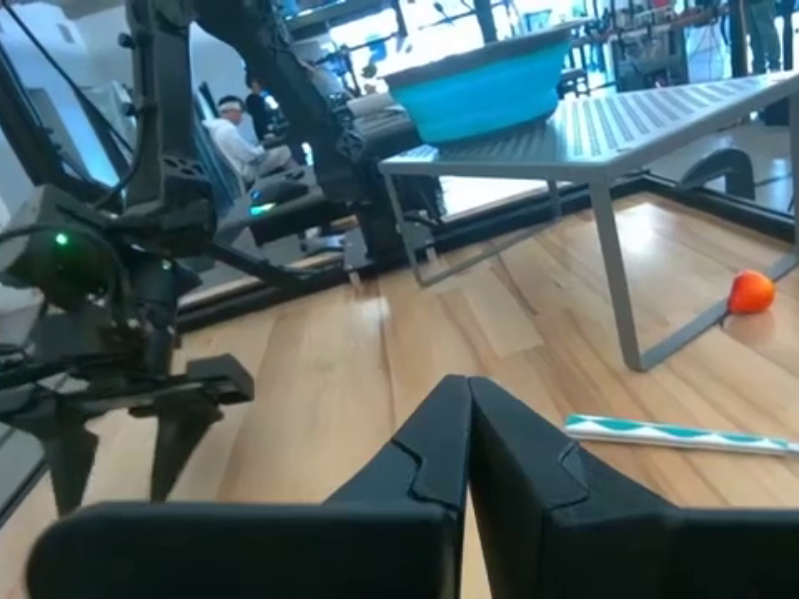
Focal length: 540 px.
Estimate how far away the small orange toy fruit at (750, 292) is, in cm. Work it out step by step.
Physical size: about 3.2 cm
Edge pixels: (750, 272), (750, 313)
Size in the image = 313 - 272 = 41 px
Distance = focal length * physical size / size in the image = 540 * 3.2 / 41 = 42.1 cm
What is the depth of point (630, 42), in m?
4.396
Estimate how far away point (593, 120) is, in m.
0.457
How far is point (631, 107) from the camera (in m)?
0.465
